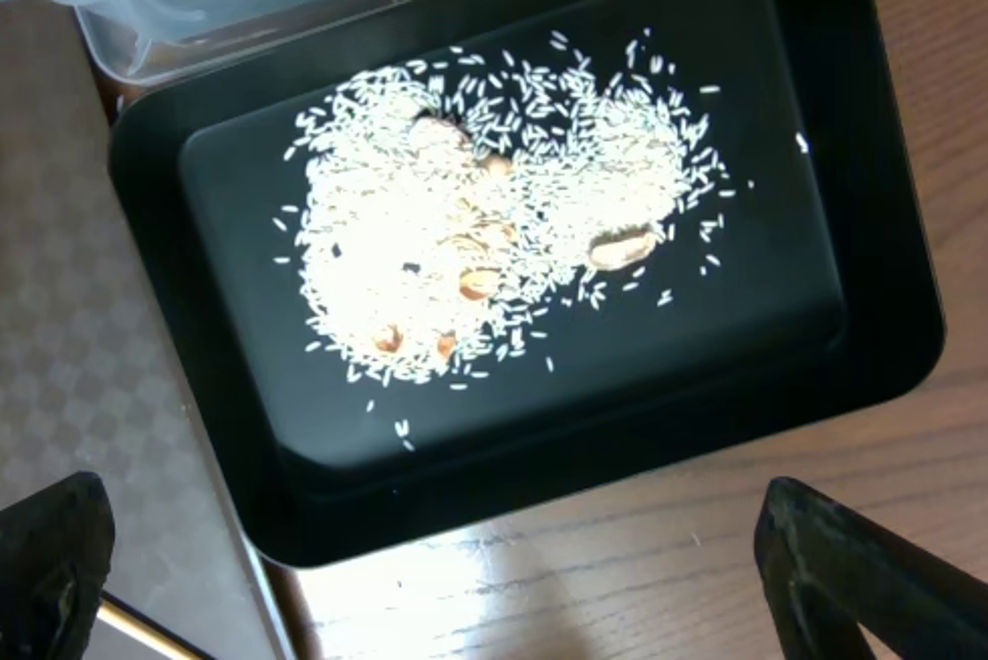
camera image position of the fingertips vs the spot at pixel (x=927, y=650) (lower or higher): higher
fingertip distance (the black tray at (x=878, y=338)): 0.248 meters
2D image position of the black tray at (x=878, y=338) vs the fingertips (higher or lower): higher
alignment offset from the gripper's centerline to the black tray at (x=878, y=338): right: 0.182 meters, down: 0.054 meters
